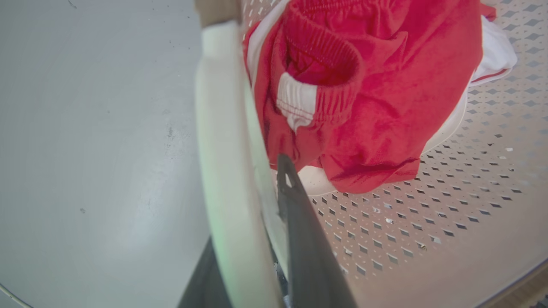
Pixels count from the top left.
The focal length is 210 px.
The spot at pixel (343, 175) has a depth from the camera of 25.9 centimetres.
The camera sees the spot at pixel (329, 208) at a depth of 26.3 centimetres.
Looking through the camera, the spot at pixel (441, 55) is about 17.3 centimetres away.
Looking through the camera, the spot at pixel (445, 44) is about 16.8 centimetres away.
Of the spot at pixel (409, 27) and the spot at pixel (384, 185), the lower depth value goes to the spot at pixel (409, 27).
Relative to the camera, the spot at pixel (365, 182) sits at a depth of 25.7 centimetres.
